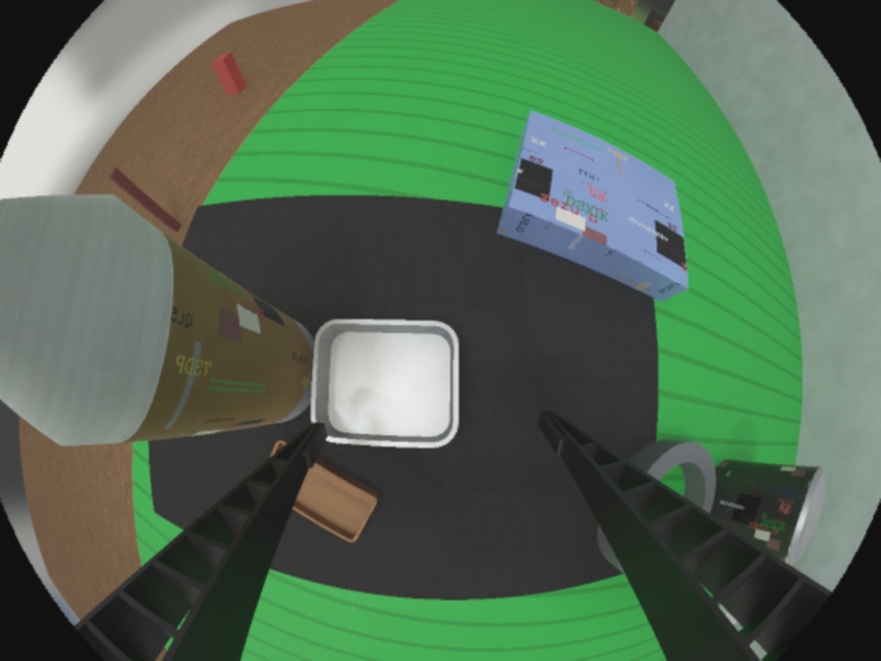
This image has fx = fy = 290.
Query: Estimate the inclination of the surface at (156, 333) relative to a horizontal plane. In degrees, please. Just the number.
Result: 90
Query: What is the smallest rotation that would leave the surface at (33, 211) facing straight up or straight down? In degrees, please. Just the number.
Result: 62
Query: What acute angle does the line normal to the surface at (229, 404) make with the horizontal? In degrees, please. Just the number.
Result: 0
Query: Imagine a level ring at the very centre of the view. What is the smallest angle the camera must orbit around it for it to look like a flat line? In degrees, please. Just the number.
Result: 78
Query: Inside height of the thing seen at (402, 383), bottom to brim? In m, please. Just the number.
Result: 0.02
